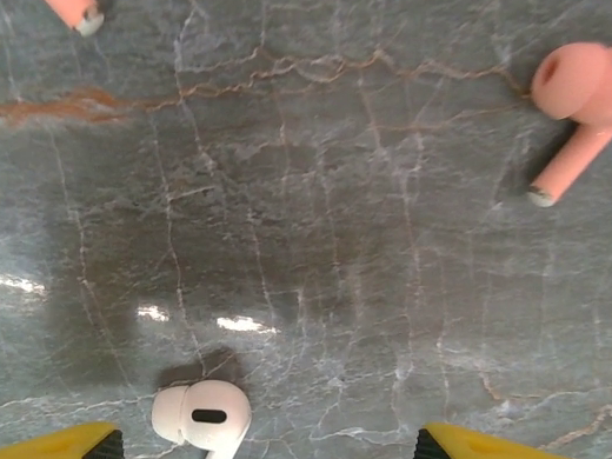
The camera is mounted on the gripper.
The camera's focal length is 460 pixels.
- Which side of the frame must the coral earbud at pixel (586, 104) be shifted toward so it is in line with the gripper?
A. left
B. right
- A
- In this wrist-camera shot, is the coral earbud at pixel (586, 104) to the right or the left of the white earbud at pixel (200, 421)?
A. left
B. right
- B
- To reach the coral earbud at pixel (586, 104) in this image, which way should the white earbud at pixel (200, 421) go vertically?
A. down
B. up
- B
